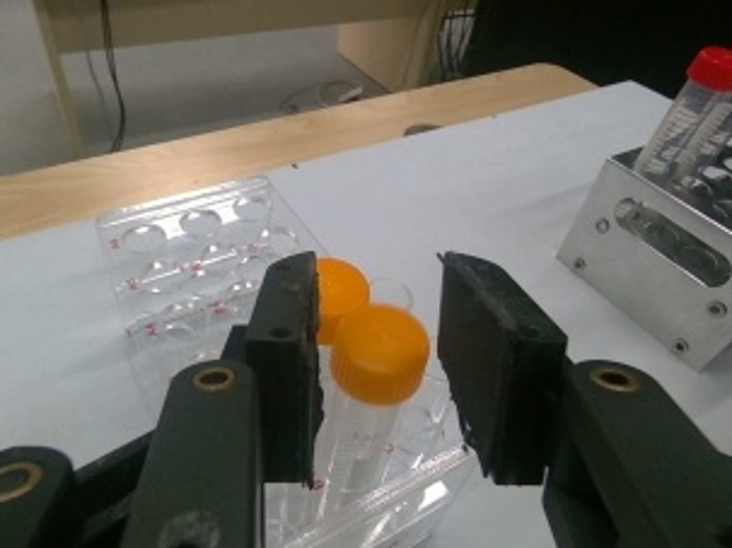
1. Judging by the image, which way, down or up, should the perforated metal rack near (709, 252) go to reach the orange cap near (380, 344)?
Down
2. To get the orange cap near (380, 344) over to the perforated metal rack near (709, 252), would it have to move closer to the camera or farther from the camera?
Farther
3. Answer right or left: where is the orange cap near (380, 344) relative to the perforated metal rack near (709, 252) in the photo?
Left
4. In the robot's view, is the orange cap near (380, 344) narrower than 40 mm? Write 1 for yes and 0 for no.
1
